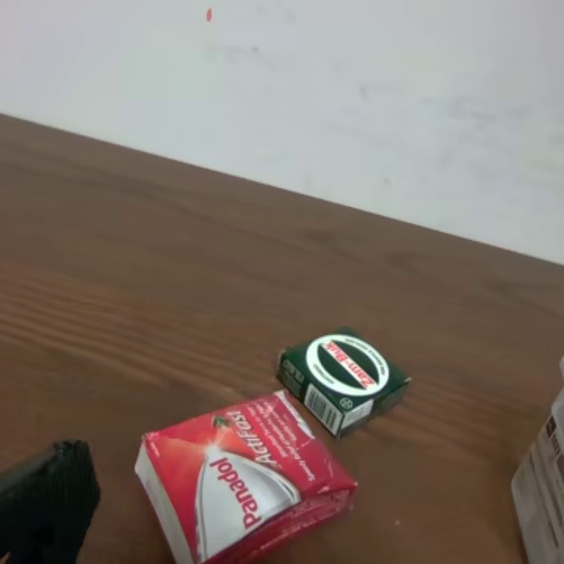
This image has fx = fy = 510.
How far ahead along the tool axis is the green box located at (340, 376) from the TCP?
around 19.4 cm
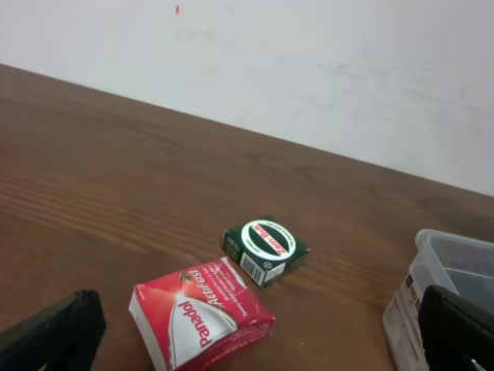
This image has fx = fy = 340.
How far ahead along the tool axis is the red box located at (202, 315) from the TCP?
around 9.8 cm
